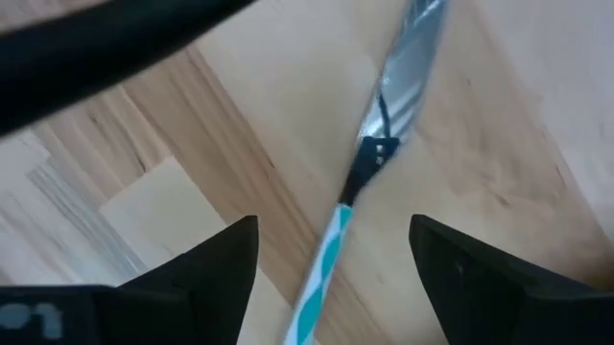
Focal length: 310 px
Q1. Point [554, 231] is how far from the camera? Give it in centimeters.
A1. 13.2 cm

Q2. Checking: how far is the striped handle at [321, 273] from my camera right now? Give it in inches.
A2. 5.4 in

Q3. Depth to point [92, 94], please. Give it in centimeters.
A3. 12.8 cm

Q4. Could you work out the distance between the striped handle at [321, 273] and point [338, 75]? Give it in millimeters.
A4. 84 mm

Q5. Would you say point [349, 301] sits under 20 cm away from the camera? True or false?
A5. True

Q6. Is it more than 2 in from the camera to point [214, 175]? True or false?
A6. True

